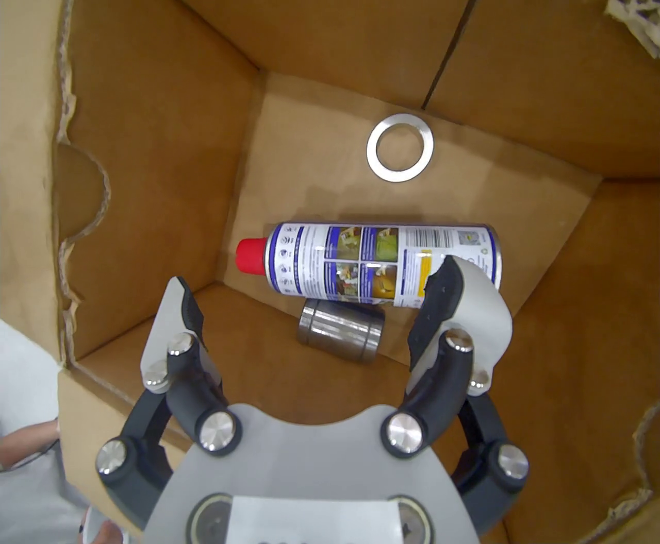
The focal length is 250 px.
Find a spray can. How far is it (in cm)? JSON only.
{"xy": [326, 261], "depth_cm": 17.6}
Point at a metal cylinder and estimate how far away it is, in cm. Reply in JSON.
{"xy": [344, 329], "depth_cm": 20.8}
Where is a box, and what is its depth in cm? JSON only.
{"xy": [198, 125], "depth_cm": 17.4}
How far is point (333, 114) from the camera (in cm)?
20.4
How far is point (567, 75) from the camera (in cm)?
8.5
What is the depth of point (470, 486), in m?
0.06
